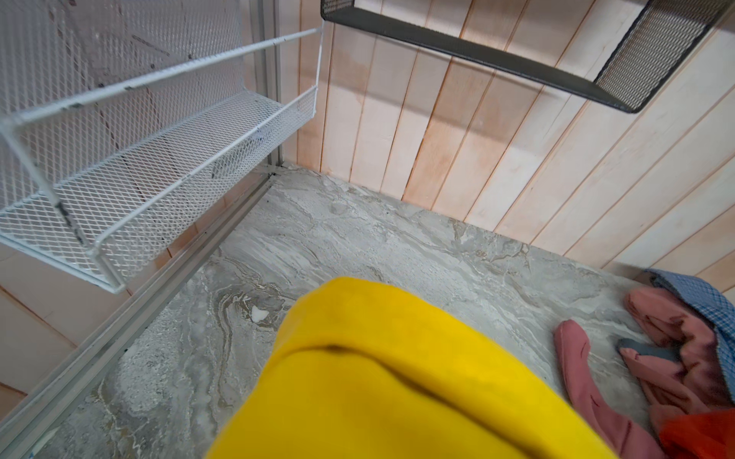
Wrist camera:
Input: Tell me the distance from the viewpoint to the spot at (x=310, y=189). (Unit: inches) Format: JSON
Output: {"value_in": 19}
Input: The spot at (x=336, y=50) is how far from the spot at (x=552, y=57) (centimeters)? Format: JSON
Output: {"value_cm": 32}
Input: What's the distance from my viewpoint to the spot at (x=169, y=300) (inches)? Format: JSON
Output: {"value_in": 12}
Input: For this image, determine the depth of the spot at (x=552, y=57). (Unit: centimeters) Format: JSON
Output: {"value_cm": 36}
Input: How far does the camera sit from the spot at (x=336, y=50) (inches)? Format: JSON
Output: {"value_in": 17}
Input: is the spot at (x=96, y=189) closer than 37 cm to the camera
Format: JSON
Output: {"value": true}
